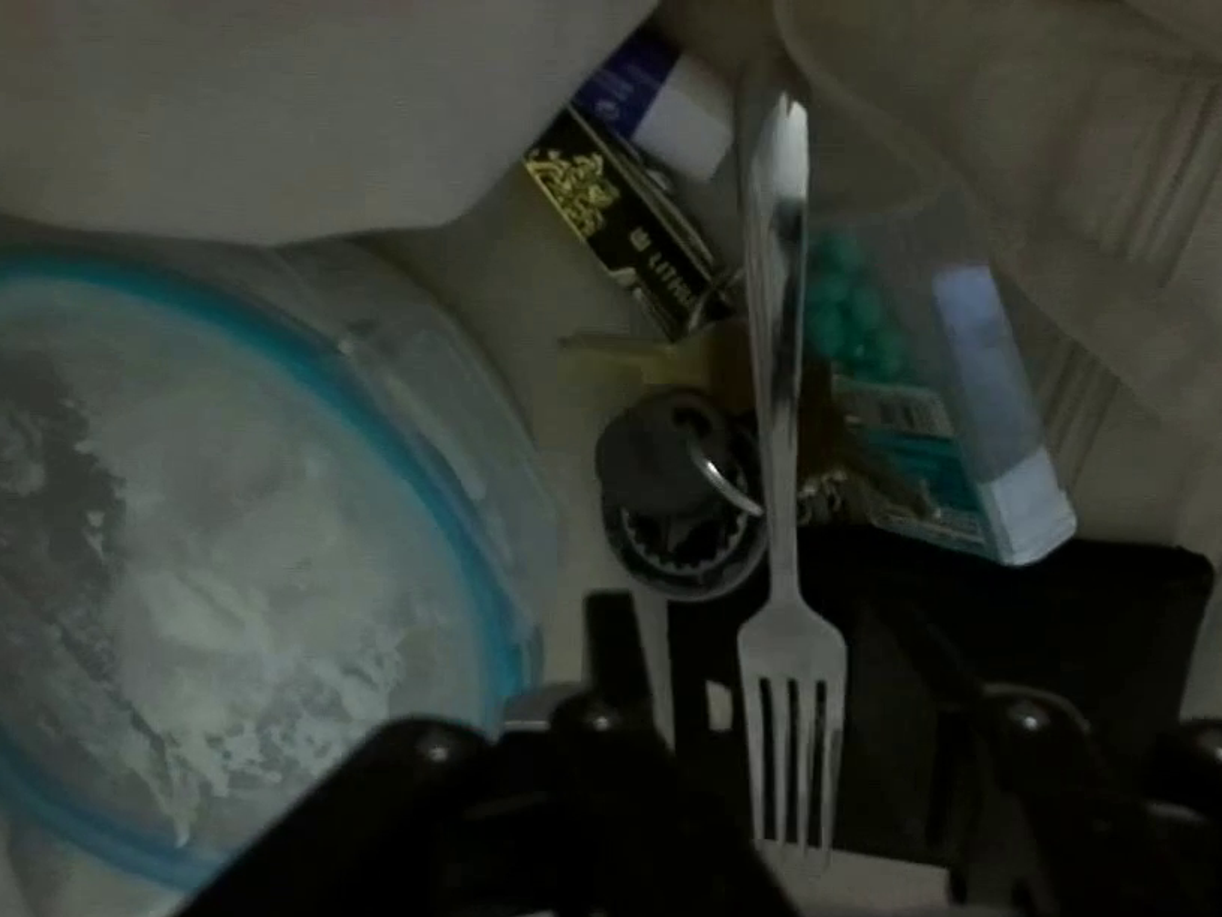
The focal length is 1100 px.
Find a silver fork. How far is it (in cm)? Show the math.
Location: (789, 639)
Endpoints: (749, 69), (806, 849)
Span in pixels = sqrt((806 - 749)^2 + (849 - 69)^2) = 782 px
True span: about 18.2 cm
Depth = focal length * true span / span in pixels = 1100 * 18.2 / 782 = 25.6 cm
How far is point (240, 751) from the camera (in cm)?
25.4
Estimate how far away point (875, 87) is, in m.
0.206
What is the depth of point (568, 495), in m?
0.268
